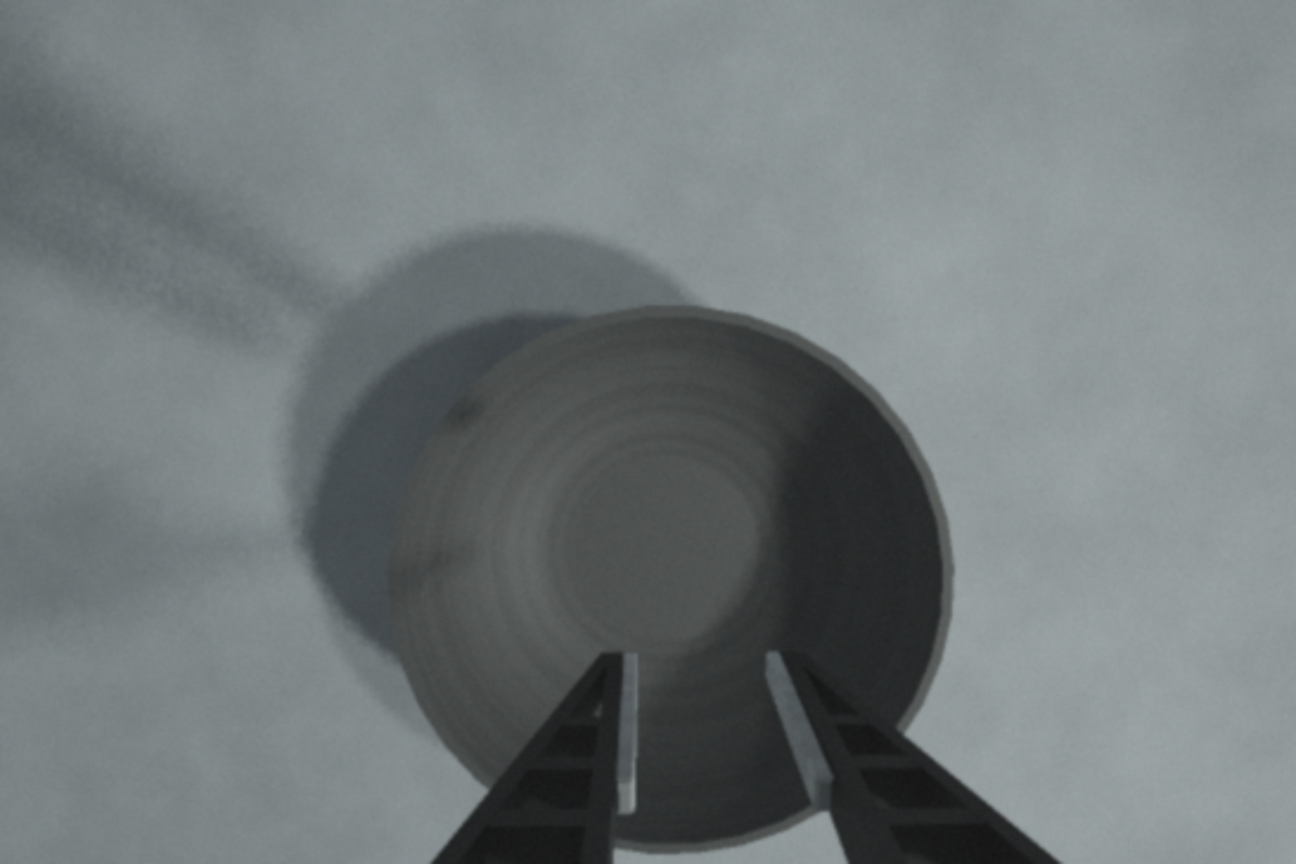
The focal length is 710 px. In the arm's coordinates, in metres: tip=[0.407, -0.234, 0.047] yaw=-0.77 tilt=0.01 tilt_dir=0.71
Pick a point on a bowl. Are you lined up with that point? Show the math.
Bowl: at (671, 555)
Going straight down, the gripper lands at: (676, 530)
Error right in the picture: about -0.002 m
Error up in the picture: about -0.008 m
Picture right, in the arm's axes = (cos(yaw), sin(yaw)) = (cos(-0.77), sin(-0.77)) = (0.718, -0.696)
Picture up, in the arm's axes = (-sin(yaw), cos(yaw)) = (0.696, 0.718)
Move = error right * picture right + error up * picture up = -0.002 * (0.718, -0.696) + (-0.008) * (0.696, 0.718) = (-0.007, -0.004) m
Goal = tip + move = (0.407, -0.234) + (-0.007, -0.004) = (0.400, -0.238) m
Distance to move = sqrt((-0.007)^2 + (-0.004)^2) = 0.008 m
Lined up (within 0.02 m)? 0.008 < 0.02, so yes
